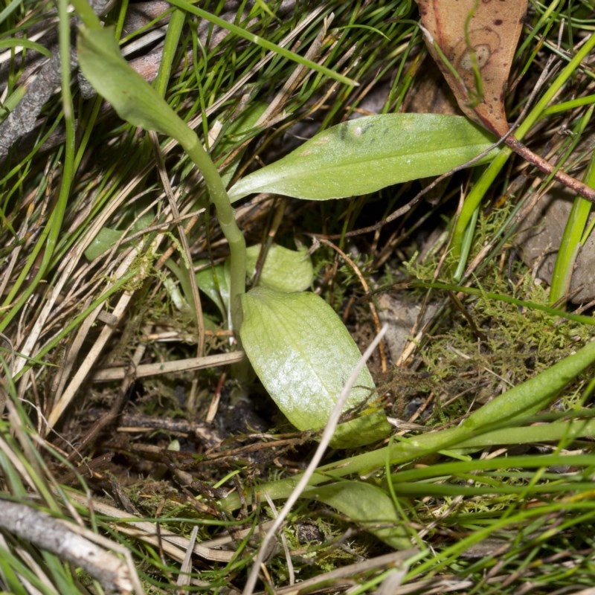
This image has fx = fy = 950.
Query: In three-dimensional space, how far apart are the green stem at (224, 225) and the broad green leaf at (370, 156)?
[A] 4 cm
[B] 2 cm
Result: [B]
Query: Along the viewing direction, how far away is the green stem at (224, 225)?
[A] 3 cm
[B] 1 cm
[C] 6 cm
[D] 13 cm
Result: [D]
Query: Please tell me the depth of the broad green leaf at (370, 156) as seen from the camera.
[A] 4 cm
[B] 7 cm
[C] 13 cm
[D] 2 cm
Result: [C]
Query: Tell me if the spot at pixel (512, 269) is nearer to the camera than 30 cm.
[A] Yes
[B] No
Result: [A]
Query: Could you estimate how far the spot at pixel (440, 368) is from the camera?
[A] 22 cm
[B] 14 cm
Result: [B]
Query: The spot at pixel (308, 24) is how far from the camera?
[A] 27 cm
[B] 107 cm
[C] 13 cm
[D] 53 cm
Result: [C]
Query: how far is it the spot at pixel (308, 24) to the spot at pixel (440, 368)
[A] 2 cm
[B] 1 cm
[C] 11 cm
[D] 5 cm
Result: [D]
